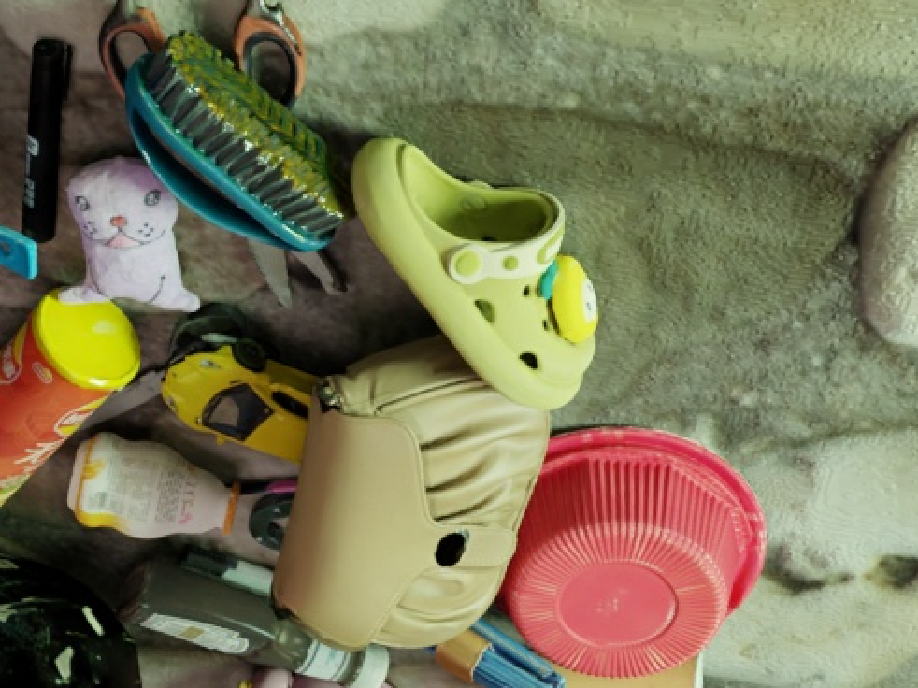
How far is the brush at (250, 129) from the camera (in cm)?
90.0
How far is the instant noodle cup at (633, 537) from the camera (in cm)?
108.8
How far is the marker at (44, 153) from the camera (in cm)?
95.8
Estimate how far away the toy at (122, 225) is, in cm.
98.1
